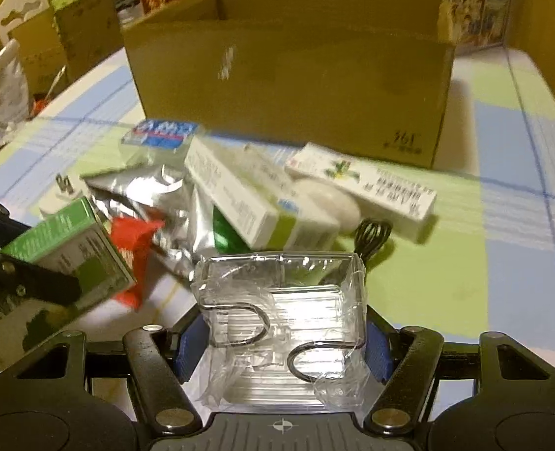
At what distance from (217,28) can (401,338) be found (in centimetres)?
30.0

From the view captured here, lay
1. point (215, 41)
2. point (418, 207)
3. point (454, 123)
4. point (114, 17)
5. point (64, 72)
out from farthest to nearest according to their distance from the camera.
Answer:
1. point (114, 17)
2. point (64, 72)
3. point (454, 123)
4. point (215, 41)
5. point (418, 207)

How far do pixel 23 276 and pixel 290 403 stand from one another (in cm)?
12.7

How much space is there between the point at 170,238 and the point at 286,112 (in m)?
0.17

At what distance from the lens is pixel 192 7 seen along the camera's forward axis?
0.42 metres

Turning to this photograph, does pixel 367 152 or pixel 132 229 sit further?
pixel 367 152

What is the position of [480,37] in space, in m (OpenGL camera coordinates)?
(0.354, 0.329, -0.512)

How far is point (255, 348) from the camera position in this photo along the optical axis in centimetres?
12.6

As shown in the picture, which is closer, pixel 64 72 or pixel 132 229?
pixel 132 229

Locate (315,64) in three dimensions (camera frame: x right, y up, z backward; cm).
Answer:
(3.2, 13.6, -28.9)

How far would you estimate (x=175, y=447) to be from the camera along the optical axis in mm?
49

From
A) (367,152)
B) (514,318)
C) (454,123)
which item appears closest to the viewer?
(514,318)

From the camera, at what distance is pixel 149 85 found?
14.65 inches

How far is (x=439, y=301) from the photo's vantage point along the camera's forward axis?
0.766ft

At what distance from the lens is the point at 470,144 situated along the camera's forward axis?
0.35 meters

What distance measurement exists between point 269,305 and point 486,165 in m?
0.30

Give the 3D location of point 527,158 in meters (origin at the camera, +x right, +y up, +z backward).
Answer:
(0.272, 0.073, -0.330)

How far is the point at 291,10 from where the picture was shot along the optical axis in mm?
446

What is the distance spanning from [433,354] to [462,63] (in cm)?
56.8

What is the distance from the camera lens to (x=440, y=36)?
13.53 inches

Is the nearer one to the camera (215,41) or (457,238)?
(457,238)

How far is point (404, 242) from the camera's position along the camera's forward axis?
271mm

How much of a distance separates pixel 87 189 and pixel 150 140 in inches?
3.28
